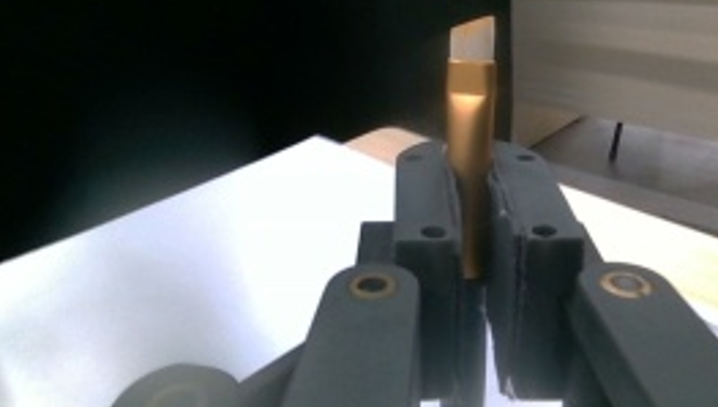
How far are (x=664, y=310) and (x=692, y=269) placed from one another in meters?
0.399

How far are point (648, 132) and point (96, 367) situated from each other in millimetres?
2054

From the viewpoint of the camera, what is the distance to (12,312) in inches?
19.41

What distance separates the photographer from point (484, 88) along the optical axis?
0.092 metres

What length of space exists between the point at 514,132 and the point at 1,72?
59.15 inches

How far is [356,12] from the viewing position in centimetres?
162.9

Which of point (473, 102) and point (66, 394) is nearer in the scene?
point (473, 102)

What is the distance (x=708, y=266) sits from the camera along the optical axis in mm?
403

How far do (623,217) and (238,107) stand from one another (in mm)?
1144

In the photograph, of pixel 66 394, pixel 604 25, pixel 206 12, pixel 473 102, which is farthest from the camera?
pixel 604 25

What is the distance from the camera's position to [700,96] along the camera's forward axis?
4.564 feet

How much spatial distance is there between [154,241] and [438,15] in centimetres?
115.1

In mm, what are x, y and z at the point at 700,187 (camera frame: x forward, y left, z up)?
(1680, -1019, 47)

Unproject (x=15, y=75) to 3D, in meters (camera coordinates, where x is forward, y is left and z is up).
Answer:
(1.154, 0.642, 0.243)

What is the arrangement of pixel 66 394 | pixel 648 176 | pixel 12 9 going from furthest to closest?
pixel 648 176
pixel 12 9
pixel 66 394

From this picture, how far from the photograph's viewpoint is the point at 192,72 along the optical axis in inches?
54.09

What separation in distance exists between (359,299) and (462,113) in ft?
0.127

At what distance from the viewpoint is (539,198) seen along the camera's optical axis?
0.084 meters

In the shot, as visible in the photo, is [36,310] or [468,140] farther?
[36,310]

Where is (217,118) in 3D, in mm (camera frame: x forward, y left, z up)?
(1441, 335, 204)

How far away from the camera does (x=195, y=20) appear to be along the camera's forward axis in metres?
1.351

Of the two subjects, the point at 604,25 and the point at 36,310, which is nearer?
the point at 36,310

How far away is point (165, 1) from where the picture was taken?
1298 mm
